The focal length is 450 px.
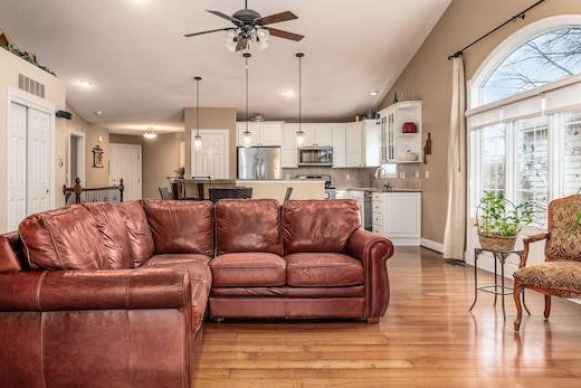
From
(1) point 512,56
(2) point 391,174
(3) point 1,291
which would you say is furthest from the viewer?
(2) point 391,174

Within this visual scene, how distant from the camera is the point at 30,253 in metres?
1.98

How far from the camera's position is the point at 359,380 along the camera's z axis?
7.68 feet

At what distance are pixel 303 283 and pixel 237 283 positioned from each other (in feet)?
1.57

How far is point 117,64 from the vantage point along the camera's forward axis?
7.71 m

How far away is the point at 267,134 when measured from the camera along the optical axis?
995 centimetres

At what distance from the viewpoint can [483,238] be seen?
365cm

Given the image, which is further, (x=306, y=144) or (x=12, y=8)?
(x=306, y=144)

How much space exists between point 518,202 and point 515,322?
226 centimetres

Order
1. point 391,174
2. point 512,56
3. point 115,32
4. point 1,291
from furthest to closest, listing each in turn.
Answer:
point 391,174
point 115,32
point 512,56
point 1,291

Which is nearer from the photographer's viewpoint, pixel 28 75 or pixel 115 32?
pixel 28 75

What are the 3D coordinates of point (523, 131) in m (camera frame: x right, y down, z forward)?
(2.51, -0.67, 5.01)

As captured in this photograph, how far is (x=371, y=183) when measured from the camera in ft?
33.9

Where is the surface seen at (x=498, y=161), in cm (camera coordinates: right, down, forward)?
(246, -38, 547)

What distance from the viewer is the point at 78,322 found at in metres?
1.95

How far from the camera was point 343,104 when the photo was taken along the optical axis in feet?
32.1

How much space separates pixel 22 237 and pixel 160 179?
1115 centimetres

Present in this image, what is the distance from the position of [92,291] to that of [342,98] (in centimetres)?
818

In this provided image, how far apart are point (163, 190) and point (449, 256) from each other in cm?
424

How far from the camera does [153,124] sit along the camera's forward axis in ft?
36.7

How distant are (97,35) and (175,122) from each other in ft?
13.9

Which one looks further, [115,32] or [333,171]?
[333,171]

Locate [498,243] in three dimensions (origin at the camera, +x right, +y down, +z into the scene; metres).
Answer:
(1.61, 0.38, 3.56)
